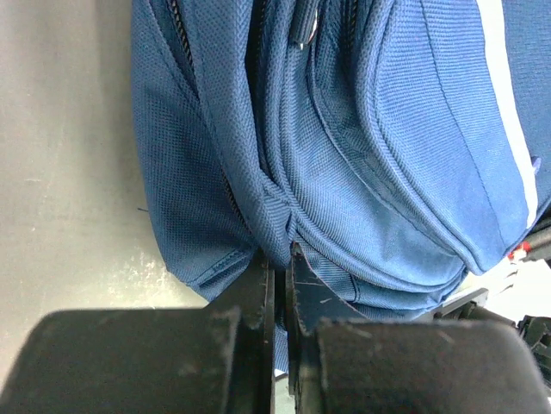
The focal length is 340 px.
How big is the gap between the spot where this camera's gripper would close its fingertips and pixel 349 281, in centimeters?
5.3

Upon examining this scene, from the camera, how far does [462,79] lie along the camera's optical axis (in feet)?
0.478

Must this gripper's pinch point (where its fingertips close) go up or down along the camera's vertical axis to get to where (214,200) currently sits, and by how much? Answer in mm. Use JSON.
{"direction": "up", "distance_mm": 22}

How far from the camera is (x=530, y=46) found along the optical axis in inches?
6.28

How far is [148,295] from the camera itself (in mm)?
159

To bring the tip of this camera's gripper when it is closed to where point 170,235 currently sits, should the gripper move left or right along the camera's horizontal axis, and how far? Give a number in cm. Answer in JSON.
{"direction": "left", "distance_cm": 4.5}

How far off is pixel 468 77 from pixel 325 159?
0.250 ft

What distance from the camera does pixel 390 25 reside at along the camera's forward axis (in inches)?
4.54

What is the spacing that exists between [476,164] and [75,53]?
0.188 m

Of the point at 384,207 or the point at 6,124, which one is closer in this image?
the point at 6,124

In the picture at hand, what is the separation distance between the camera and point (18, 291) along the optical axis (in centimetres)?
12.3

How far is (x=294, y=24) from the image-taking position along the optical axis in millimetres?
108

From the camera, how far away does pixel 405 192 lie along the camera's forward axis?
0.152m

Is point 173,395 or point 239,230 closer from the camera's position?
point 173,395

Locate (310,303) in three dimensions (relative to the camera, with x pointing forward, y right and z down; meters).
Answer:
(0.081, 0.007, 0.023)

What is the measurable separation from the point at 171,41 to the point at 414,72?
9.1 cm

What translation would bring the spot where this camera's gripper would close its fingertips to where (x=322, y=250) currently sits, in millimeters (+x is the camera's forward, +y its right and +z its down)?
(3, 18, 0)

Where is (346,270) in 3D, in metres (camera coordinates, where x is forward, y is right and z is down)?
(0.170, 0.034, 0.032)

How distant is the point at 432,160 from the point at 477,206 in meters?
0.062

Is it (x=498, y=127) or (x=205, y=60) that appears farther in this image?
(x=498, y=127)

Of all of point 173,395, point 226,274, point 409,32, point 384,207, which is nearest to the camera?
point 173,395

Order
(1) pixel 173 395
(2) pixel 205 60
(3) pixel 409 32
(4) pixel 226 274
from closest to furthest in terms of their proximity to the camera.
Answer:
(1) pixel 173 395 < (2) pixel 205 60 < (3) pixel 409 32 < (4) pixel 226 274

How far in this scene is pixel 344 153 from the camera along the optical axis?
0.458 ft

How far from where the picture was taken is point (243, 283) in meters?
0.097

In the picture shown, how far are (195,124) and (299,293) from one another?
2.70 inches

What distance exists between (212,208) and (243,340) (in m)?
0.092

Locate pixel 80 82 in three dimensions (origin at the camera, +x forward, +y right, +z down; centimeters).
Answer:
(11.9, -7.1, -4.5)
